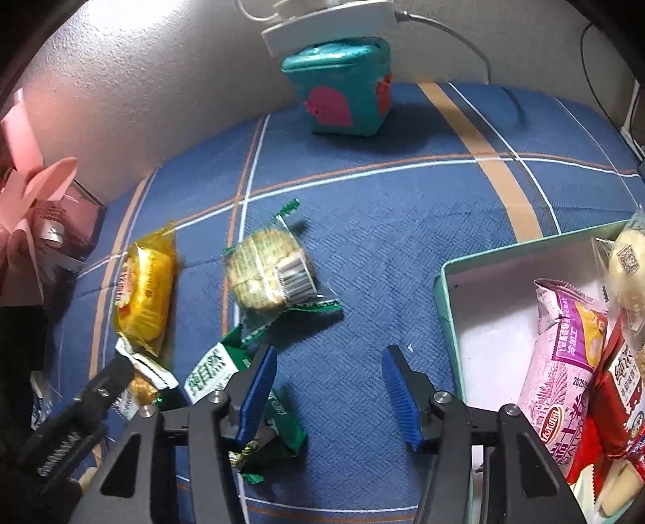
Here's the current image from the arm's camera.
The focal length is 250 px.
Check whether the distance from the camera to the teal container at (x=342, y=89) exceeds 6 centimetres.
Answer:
yes
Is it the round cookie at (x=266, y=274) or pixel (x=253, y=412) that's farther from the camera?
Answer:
the round cookie at (x=266, y=274)
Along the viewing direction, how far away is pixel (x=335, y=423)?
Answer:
11.9 centimetres
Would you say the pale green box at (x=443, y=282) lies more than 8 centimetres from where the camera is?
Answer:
yes
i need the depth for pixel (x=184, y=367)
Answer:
15.5 centimetres
